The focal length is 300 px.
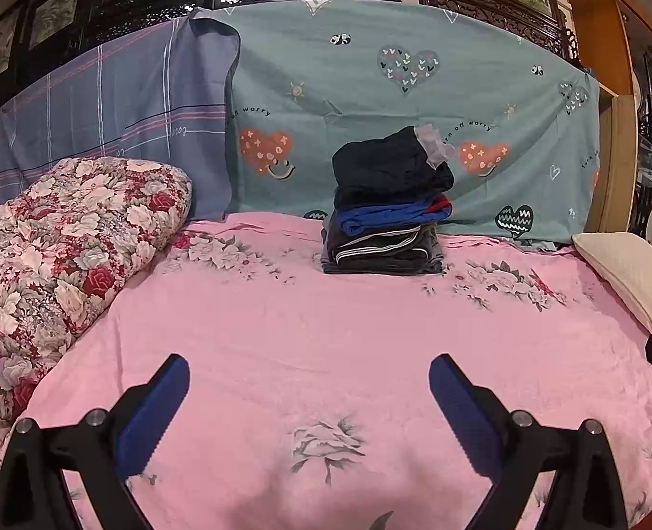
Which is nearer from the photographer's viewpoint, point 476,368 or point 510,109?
point 476,368

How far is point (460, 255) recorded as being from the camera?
67.5cm

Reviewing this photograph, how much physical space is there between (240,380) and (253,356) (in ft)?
0.157

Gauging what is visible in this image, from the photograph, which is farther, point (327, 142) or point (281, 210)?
point (281, 210)

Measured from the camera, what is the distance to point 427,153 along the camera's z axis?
0.485m

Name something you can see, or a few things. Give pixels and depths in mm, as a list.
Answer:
- pink floral bedsheet (308, 332): 427 mm

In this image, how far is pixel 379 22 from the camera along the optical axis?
1.884 ft

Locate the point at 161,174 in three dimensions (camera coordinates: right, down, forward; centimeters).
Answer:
(-40.9, -23.2, 63.9)

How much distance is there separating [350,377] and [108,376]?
1.034 feet

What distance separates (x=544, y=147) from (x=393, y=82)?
1.678ft

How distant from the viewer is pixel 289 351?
384 mm

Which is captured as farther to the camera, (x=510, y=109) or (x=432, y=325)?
(x=510, y=109)

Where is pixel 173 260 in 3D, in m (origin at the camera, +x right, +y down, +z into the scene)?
(-0.336, -0.012, 0.593)

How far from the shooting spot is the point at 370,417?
0.287 m

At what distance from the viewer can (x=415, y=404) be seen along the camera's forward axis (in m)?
0.305

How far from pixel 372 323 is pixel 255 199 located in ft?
1.759

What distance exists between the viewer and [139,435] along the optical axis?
0.063 metres

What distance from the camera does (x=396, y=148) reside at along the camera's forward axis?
1.666 ft
